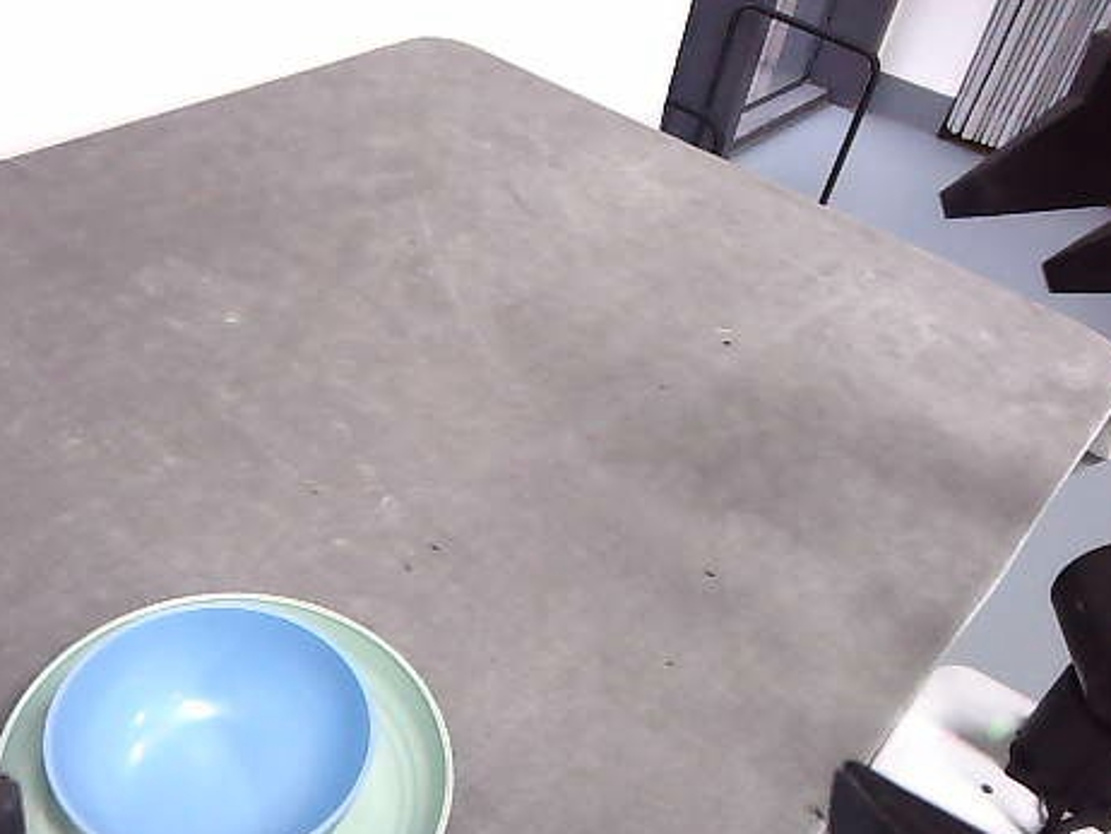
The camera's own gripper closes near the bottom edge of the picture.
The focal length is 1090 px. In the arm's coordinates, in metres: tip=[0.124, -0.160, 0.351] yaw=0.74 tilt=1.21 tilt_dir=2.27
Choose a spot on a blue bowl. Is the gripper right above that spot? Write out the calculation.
Blue bowl: pixel (210, 739)
Spot straight below the gripper: below the picture
Offset right in the picture ≈ -0.076 m
Offset up in the picture ≈ 0.255 m
Picture right, in the arm's axes = (cos(yaw), sin(yaw)) = (cos(0.74), sin(0.74)) = (0.738, 0.674)
Picture up, in the arm's axes = (-sin(yaw), cos(yaw)) = (-0.674, 0.738)
Move = offset right × picture right + offset up × picture up = -0.076 × (0.738, 0.674) + 0.255 × (-0.674, 0.738) = (-0.228, 0.137) m
New position = tip + move = (0.124, -0.160) + (-0.228, 0.137) = (-0.104, -0.023) m
Length of the move = √((-0.228)² + 0.137²) = 0.266 m
Lined up (within 0.02 m)? 0.266 ≥ 0.02, so no
